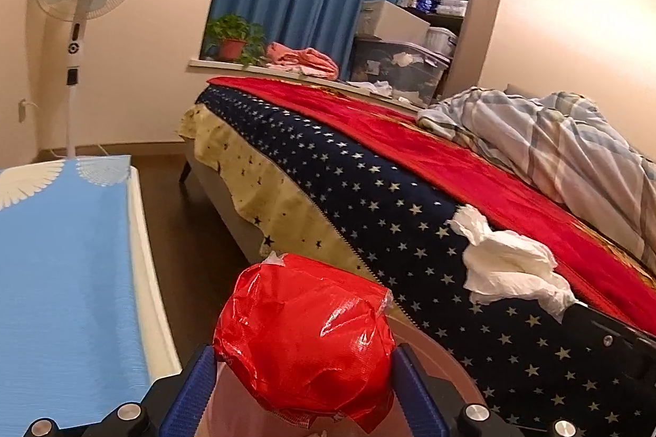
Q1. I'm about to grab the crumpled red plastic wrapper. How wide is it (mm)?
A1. 67

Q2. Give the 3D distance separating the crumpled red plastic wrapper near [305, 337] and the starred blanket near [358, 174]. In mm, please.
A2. 308

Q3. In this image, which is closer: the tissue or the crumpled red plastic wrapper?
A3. crumpled red plastic wrapper

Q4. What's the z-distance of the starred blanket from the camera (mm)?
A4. 379

